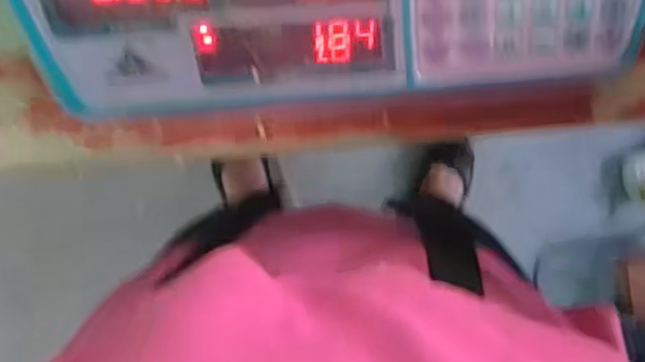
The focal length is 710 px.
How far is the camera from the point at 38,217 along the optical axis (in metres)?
1.330

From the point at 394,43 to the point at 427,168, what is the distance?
906mm

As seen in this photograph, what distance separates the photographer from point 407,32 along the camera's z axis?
340 mm

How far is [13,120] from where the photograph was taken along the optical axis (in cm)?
40.7

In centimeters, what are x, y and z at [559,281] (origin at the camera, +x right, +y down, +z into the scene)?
(44.1, 19.1, 128.5)

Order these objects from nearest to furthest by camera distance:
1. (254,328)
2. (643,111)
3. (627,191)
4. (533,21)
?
(254,328) → (533,21) → (643,111) → (627,191)

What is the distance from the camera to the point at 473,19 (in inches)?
13.09

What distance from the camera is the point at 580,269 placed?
1.258m

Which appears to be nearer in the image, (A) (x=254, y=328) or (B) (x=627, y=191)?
(A) (x=254, y=328)

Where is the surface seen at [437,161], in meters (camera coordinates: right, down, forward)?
(0.203, -0.035, 1.232)

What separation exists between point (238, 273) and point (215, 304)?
0.036 meters

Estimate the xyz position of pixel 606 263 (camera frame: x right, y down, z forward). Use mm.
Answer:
(511, 152, 1224)

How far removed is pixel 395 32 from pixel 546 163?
102.2 cm

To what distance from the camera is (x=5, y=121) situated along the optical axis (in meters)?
0.408

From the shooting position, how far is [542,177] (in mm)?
1294

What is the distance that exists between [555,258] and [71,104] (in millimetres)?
1086

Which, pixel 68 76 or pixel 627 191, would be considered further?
pixel 627 191

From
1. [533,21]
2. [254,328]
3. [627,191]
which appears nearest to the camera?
[254,328]

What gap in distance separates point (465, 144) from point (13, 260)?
778 millimetres

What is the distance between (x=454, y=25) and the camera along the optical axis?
33.5cm

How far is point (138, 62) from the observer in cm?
35.1

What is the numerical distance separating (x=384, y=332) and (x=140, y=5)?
0.184 m
